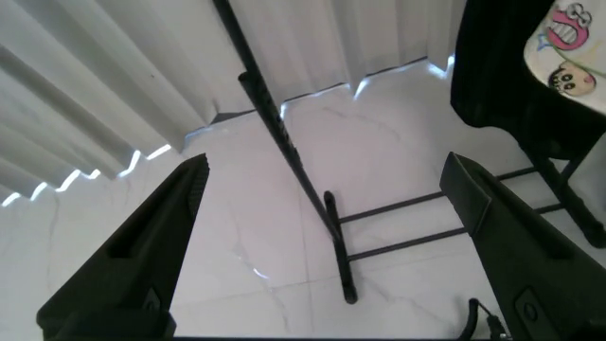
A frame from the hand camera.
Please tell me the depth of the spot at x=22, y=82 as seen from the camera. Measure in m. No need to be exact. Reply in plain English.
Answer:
About 1.2 metres from the camera.
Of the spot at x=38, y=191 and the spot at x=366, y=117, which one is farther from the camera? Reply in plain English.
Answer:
It's the spot at x=38, y=191.
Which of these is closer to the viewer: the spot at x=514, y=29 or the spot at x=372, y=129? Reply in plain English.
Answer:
The spot at x=514, y=29 is nearer.
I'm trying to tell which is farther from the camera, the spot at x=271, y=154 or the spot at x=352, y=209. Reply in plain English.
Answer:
The spot at x=271, y=154 is further away.
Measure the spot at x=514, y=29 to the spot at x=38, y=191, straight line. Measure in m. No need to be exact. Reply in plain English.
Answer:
Just about 2.3 metres.
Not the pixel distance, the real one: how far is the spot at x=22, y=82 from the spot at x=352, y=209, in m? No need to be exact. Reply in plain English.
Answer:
My estimate is 1.4 metres.
